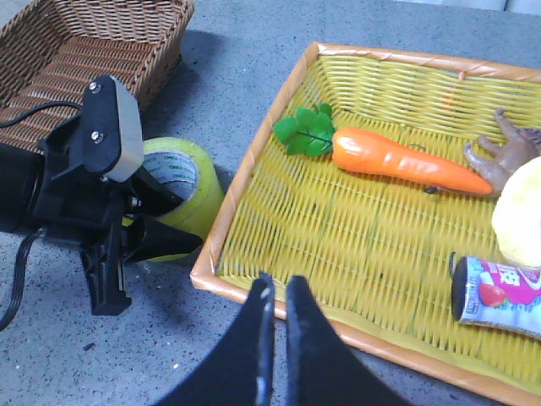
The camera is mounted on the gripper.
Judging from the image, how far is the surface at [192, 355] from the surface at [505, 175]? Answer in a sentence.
A string stretched from the surface at [192, 355] to the surface at [505, 175] would measure 0.297 metres.
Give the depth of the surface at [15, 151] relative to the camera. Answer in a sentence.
The photo places the surface at [15, 151] at a depth of 0.255 metres.
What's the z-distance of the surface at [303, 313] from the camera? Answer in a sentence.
The distance from the camera to the surface at [303, 313] is 0.091 metres.
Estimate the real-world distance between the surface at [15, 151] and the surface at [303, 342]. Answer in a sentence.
The segment joining the surface at [15, 151] and the surface at [303, 342] has a length of 0.245 metres.
